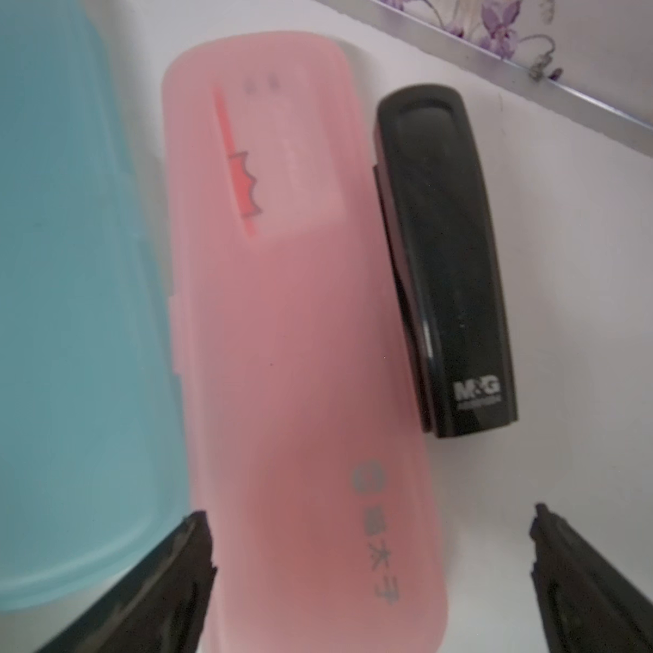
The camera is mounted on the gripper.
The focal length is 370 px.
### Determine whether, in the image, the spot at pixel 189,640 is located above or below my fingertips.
below

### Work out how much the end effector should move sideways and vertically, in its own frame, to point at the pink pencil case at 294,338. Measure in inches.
left by 1.1 in, up by 1.1 in

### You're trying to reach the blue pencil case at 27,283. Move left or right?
left

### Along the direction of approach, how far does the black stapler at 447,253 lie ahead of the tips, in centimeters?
4.8 cm

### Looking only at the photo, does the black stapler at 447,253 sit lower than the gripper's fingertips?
no

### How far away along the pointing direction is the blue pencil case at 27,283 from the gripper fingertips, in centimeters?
5.8 cm

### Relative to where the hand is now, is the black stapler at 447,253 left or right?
right

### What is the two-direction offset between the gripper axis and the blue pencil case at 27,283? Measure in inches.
left by 4.9 in, up by 1.7 in

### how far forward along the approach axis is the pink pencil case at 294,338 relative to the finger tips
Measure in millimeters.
48 mm

